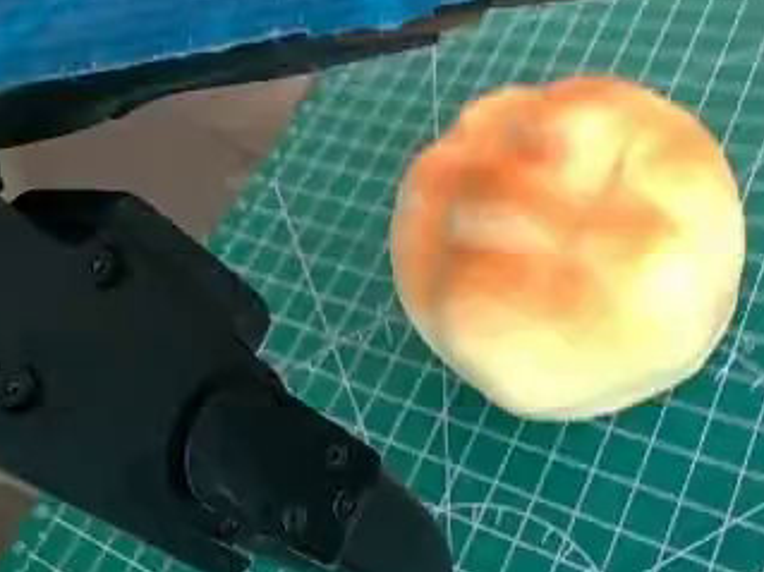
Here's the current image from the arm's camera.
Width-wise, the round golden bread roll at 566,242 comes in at 7 centimetres.
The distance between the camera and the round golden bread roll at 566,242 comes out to 18 centimetres.
